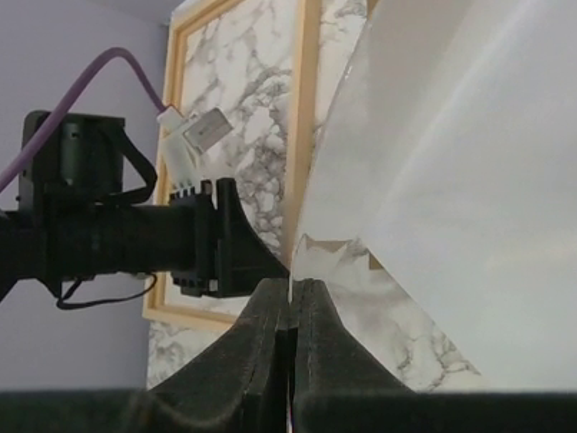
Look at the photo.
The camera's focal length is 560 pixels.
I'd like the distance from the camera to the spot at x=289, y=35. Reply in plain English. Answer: Measured from the camera, the spot at x=289, y=35 is 627 millimetres away.
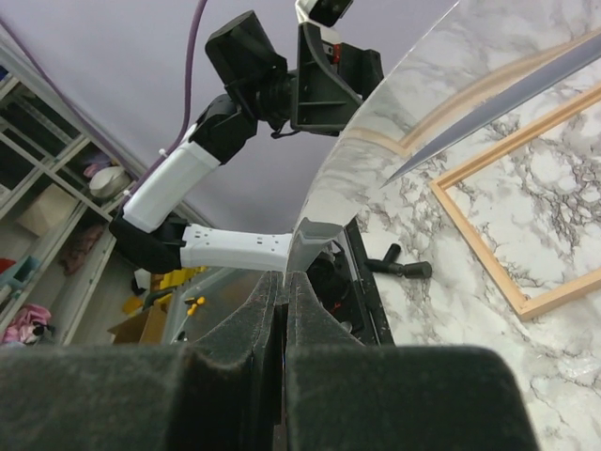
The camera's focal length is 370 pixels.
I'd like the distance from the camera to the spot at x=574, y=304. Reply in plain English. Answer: Measured from the camera, the spot at x=574, y=304 is 468 millimetres away.
